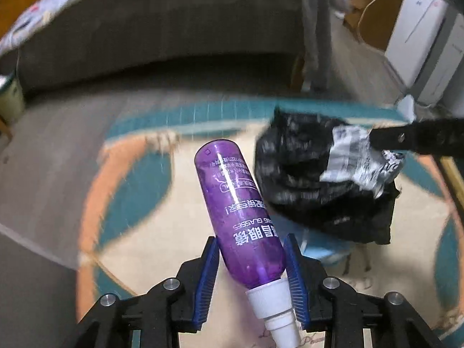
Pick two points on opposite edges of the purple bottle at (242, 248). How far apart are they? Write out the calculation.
Physical size: about 3.0 cm
Edges: (222, 257), (277, 234)
Size in pixels = sqrt((277 - 222)^2 + (257 - 234)^2) = 60 px
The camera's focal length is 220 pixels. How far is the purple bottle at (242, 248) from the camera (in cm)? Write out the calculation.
Distance = focal length * physical size / size in pixels = 220 * 3.0 / 60 = 11.0 cm
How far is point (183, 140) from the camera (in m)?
0.267
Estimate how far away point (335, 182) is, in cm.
15.9
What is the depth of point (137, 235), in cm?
20.6
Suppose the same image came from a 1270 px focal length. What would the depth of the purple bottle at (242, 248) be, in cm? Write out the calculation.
Distance = focal length * physical size / size in pixels = 1270 * 3.0 / 60 = 63.5 cm
